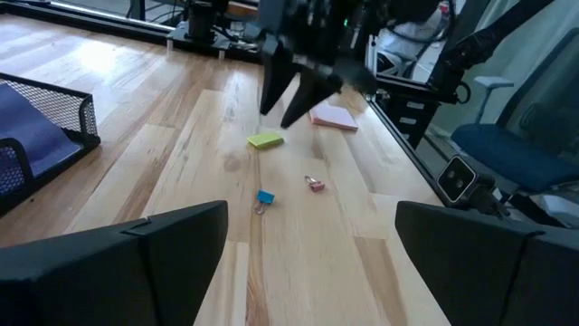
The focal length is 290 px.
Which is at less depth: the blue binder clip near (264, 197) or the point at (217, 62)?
The blue binder clip near (264, 197)
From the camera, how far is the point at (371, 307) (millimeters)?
Approximately 218 mm
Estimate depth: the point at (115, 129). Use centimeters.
Approximately 33.8 cm
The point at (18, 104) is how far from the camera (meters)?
Approximately 0.251 m
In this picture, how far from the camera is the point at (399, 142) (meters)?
Approximately 0.484 m
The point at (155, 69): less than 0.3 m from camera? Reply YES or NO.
NO
